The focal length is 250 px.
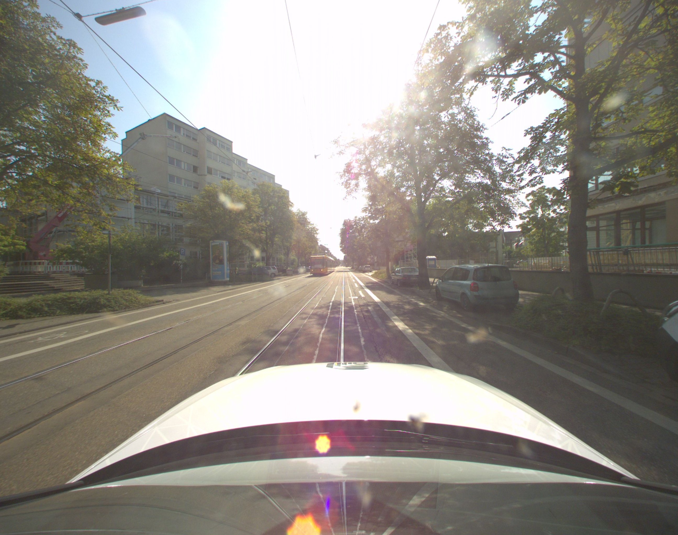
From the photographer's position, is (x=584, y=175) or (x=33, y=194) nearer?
(x=584, y=175)

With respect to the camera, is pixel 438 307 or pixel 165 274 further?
pixel 165 274

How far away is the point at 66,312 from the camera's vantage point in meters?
8.67

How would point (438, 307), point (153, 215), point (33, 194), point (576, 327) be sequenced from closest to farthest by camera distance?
1. point (576, 327)
2. point (438, 307)
3. point (33, 194)
4. point (153, 215)

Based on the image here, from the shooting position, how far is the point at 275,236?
134ft

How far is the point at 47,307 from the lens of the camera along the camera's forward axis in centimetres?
842

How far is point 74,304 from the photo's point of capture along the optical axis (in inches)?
353

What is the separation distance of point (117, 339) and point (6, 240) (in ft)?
76.6

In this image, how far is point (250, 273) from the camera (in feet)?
92.1

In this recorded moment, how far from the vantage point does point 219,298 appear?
40.3 ft

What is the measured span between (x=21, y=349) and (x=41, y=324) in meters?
3.29

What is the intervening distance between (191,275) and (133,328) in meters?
22.4

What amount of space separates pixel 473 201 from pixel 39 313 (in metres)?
17.5

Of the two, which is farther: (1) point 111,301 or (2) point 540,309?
(1) point 111,301

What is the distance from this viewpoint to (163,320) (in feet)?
24.2

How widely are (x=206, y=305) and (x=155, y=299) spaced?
3.54 meters

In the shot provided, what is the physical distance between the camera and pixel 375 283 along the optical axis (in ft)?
69.7

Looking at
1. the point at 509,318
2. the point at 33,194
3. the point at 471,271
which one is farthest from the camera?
the point at 33,194

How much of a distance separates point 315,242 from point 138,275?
163 ft

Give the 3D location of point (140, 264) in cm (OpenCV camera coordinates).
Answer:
(-1571, -9, 1962)

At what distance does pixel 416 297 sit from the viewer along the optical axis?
11958 mm

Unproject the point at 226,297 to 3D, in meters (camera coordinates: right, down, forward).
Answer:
(-5.90, 1.58, 12.75)

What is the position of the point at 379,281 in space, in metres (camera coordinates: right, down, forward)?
(3.35, 1.40, 23.62)
